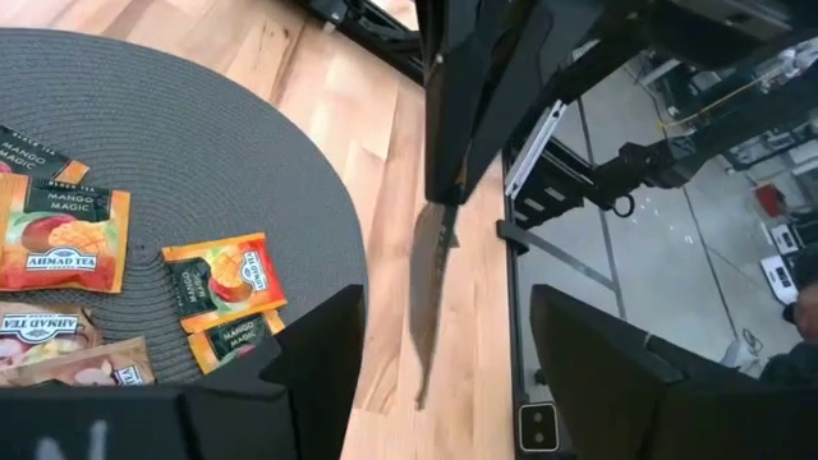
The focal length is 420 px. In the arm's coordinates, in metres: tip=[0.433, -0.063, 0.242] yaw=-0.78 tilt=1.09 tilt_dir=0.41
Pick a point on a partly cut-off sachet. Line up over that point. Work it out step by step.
Partly cut-off sachet: pixel (38, 156)
Going straight down, the gripper lands at: (215, 436)
Gap right in the picture ~ -0.157 m
Gap up in the picture ~ 0.150 m
Picture right, in the arm's axes = (cos(yaw), sin(yaw)) = (cos(-0.78), sin(-0.78)) = (0.711, -0.703)
Picture up, in the arm's axes = (-sin(yaw), cos(yaw)) = (0.703, 0.711)
Move = gap right * picture right + gap up * picture up = -0.157 * (0.711, -0.703) + 0.150 * (0.703, 0.711) = (-0.006, 0.217) m
New position = tip + move = (0.433, -0.063) + (-0.006, 0.217) = (0.427, 0.154) m
Distance to move = sqrt((-0.006)**2 + 0.217**2) = 0.217 m
Lined up already (within 0.02 m)? 0.217 >= 0.02, so no
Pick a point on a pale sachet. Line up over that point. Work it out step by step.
Pale sachet: pixel (45, 336)
Going straight down, the gripper lands at: (215, 436)
Gap right in the picture ~ -0.107 m
Gap up in the picture ~ 0.038 m
Picture right, in the arm's axes = (cos(yaw), sin(yaw)) = (cos(-0.78), sin(-0.78)) = (0.711, -0.703)
Picture up, in the arm's axes = (-sin(yaw), cos(yaw)) = (0.703, 0.711)
Move = gap right * picture right + gap up * picture up = -0.107 * (0.711, -0.703) + 0.038 * (0.703, 0.711) = (-0.049, 0.102) m
New position = tip + move = (0.433, -0.063) + (-0.049, 0.102) = (0.384, 0.039) m
Distance to move = sqrt((-0.049)**2 + 0.102**2) = 0.113 m
Lined up already (within 0.02 m)? 0.113 >= 0.02, so no
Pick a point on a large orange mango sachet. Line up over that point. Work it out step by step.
Large orange mango sachet: pixel (61, 240)
Going straight down, the gripper lands at: (215, 436)
Gap right in the picture ~ -0.123 m
Gap up in the picture ~ 0.098 m
Picture right, in the arm's axes = (cos(yaw), sin(yaw)) = (cos(-0.78), sin(-0.78)) = (0.711, -0.703)
Picture up, in the arm's axes = (-sin(yaw), cos(yaw)) = (0.703, 0.711)
Move = gap right * picture right + gap up * picture up = -0.123 * (0.711, -0.703) + 0.098 * (0.703, 0.711) = (-0.019, 0.156) m
New position = tip + move = (0.433, -0.063) + (-0.019, 0.156) = (0.414, 0.093) m
Distance to move = sqrt((-0.019)**2 + 0.156**2) = 0.157 m
Lined up already (within 0.02 m)? 0.157 >= 0.02, so no
